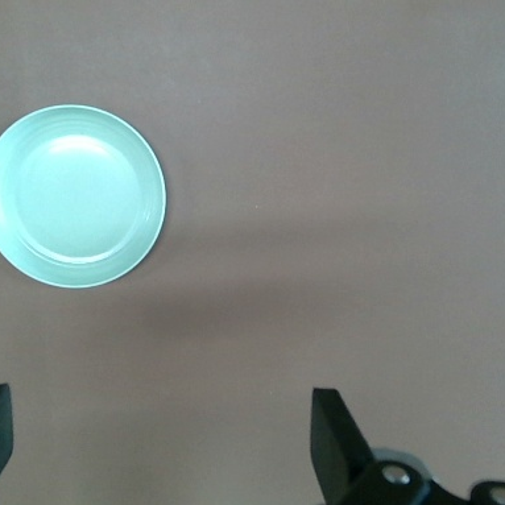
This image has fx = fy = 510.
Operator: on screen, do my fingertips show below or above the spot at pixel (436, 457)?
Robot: The fingertips appear above the spot at pixel (436, 457) in the image.
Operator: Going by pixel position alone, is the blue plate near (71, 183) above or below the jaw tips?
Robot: In the 2D image, the blue plate near (71, 183) is above the jaw tips.
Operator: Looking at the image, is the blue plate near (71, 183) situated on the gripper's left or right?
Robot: In the photo, the blue plate near (71, 183) is found to the left of the gripper.
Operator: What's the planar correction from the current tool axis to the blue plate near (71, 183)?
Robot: The sideways and vertical offset from the gripper's axis to the blue plate near (71, 183) is 5.0 inches left and 1.8 inches up.
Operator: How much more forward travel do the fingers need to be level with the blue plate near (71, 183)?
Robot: Along the tool axis, the blue plate near (71, 183) sits beyond the tool tip by 16.1 inches.
